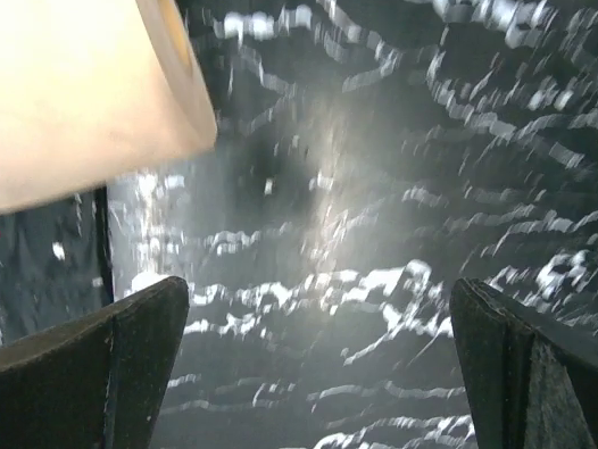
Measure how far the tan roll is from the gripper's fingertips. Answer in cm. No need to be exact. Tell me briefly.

Something like 11 centimetres.

